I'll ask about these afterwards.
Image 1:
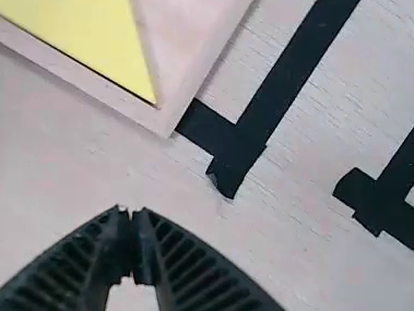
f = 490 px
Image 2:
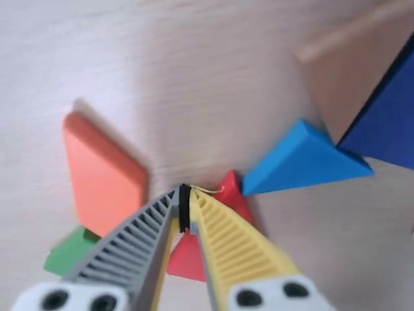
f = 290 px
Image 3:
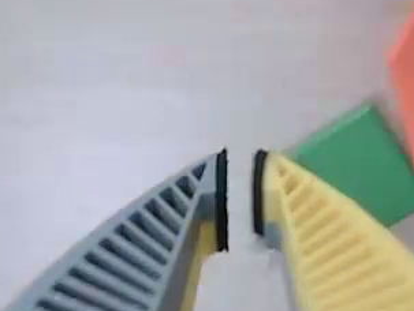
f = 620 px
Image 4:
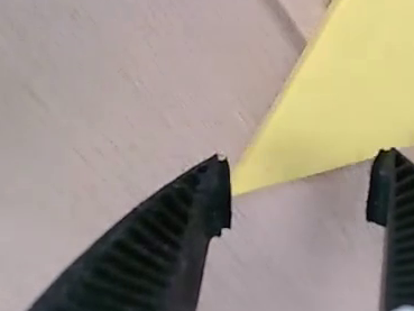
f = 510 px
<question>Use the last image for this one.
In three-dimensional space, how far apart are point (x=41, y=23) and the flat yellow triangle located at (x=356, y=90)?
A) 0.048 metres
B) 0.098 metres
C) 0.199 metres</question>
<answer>B)</answer>
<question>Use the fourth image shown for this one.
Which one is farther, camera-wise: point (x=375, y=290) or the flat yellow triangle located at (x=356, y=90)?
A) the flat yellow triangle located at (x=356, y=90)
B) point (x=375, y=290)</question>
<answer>B)</answer>
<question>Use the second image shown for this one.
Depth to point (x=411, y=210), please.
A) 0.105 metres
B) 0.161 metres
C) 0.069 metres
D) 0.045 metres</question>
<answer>A)</answer>
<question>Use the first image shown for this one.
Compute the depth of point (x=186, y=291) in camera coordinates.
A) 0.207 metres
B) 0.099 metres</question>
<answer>B)</answer>
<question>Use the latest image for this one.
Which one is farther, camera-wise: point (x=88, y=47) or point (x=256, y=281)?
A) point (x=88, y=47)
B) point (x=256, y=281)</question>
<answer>B)</answer>
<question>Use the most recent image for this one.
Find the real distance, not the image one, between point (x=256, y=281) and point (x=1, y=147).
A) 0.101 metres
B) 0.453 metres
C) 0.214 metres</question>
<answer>A)</answer>
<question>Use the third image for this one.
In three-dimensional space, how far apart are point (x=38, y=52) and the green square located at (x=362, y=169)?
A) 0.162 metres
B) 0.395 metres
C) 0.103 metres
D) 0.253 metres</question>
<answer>C)</answer>
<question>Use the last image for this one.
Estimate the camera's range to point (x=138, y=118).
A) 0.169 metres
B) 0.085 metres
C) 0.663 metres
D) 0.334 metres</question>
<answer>A)</answer>
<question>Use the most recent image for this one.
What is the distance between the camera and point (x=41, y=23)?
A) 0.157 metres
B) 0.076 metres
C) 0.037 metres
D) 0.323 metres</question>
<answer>A)</answer>
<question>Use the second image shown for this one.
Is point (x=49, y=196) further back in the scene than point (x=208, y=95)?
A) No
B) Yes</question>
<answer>B)</answer>
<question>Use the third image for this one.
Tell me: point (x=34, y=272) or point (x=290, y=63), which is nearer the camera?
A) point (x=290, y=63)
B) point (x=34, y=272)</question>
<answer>A)</answer>
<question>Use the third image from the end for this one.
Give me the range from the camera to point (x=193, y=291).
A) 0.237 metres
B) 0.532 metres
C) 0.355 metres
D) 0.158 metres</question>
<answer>D)</answer>
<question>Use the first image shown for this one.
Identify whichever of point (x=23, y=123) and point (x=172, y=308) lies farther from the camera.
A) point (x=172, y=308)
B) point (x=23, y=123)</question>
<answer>B)</answer>
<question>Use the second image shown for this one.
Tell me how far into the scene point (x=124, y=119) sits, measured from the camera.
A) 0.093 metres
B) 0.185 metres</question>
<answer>A)</answer>
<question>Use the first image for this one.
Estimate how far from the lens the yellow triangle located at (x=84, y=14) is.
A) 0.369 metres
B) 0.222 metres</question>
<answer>B)</answer>
